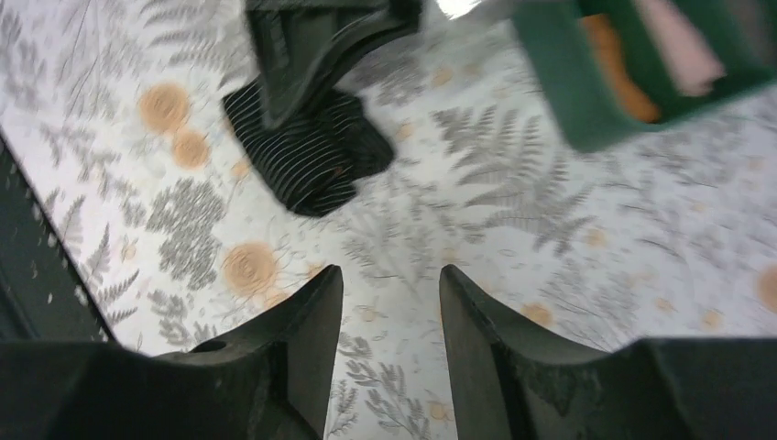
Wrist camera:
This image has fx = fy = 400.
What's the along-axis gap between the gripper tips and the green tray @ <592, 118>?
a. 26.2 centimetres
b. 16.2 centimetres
b

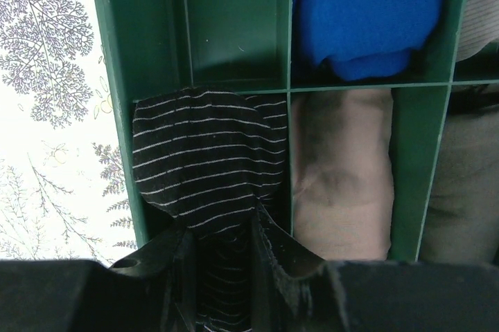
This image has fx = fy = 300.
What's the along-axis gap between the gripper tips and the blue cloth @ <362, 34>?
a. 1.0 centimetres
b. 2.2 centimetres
b

